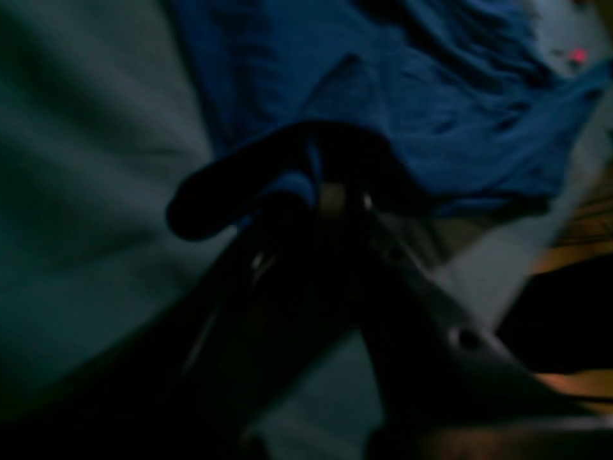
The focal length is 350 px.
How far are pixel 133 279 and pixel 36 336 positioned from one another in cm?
3.8

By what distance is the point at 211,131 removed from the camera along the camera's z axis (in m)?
0.191

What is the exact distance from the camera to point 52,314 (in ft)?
0.447

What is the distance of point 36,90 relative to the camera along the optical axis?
15.5cm

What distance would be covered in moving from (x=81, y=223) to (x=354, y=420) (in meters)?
0.161

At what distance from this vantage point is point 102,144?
162mm

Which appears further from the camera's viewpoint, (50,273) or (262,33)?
(262,33)

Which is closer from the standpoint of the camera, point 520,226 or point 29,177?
point 29,177

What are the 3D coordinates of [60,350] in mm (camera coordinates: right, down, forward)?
(-92, 45, 134)

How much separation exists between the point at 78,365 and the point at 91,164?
0.084 meters

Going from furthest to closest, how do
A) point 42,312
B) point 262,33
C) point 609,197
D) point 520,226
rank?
point 609,197
point 520,226
point 262,33
point 42,312

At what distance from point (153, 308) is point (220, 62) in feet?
0.469

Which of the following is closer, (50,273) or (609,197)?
(50,273)

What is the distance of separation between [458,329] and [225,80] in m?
0.191

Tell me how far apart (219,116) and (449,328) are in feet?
0.567

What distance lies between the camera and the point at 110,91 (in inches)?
6.73

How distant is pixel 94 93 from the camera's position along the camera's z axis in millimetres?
167

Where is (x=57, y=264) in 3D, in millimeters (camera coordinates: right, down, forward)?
(-98, 14, 142)

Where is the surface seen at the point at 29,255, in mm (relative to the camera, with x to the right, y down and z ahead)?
(-106, 10, 138)

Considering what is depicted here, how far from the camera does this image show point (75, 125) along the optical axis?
15.9 cm

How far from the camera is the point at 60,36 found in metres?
0.166

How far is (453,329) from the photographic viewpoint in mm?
63

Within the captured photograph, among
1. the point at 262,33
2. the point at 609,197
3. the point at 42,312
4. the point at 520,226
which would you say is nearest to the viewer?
the point at 42,312
